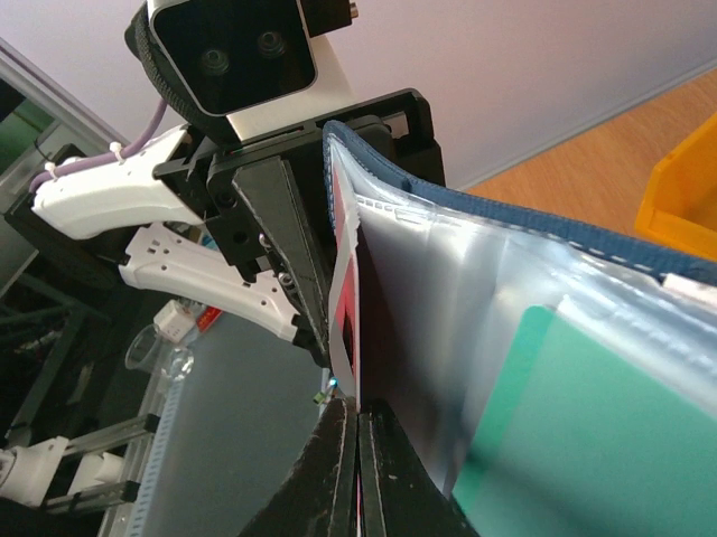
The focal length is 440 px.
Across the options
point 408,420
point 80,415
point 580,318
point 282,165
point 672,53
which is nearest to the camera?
point 580,318

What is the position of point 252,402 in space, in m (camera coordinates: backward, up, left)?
(-0.675, -0.210, 0.158)

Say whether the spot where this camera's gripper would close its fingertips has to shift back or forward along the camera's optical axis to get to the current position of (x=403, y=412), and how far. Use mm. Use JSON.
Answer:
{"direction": "forward", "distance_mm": 19}

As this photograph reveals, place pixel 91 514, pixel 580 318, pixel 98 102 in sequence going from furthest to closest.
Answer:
1. pixel 91 514
2. pixel 98 102
3. pixel 580 318

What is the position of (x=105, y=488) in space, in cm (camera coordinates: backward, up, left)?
(-74.4, -38.2, 42.6)

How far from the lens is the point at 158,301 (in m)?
3.190

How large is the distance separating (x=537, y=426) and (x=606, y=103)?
0.699 m

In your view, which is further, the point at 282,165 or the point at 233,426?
the point at 233,426

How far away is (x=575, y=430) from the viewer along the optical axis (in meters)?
0.076

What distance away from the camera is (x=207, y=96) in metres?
0.143

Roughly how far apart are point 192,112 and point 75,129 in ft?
2.044

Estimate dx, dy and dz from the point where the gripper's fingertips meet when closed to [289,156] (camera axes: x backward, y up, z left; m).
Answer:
(-0.064, 0.073, 0.024)

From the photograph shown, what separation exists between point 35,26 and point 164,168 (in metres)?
0.456

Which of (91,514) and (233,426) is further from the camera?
(91,514)

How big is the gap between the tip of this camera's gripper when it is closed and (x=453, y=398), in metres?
0.023

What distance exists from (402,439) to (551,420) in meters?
0.029

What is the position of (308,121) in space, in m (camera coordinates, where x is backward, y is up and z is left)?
(-0.176, 0.058, 0.019)

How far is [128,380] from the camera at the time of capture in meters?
2.780

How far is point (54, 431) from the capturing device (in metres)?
2.983

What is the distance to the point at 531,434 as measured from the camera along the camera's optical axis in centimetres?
8.4

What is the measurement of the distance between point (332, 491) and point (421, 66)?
0.627 metres

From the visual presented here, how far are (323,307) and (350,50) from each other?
0.547m

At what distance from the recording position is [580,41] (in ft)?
1.881

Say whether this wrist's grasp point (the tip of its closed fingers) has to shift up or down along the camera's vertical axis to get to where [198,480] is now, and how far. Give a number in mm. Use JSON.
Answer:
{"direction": "down", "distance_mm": 286}

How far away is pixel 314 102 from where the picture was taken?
0.565 feet

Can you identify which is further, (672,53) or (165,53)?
(672,53)

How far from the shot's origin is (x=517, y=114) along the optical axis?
65.3cm
